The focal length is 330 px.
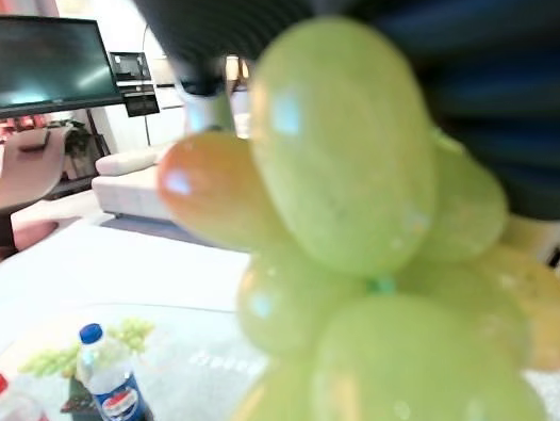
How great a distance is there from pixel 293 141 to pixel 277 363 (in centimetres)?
3.9

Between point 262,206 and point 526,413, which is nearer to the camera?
point 526,413

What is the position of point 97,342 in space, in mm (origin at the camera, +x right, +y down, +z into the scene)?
(-249, 182, 469)

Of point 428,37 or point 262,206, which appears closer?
point 428,37

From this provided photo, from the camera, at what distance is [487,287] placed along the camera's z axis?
2.24 inches

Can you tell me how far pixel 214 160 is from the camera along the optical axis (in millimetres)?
72

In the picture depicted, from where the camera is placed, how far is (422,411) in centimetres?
3.8

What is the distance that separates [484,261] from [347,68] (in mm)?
45

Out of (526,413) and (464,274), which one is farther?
(464,274)

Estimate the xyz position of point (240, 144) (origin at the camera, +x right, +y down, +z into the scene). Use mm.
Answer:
(-8, -14, 74)

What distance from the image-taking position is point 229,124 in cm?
10.9

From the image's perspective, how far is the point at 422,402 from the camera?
0.127ft

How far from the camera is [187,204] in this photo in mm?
76

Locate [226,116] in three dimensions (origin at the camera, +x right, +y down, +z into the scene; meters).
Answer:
(-0.016, -0.029, 0.106)

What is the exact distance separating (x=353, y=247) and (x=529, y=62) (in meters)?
0.034

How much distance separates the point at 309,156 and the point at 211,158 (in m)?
0.030

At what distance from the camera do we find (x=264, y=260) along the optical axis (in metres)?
0.067

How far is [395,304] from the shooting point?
4.9 cm

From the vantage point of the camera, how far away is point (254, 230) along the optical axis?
0.069m
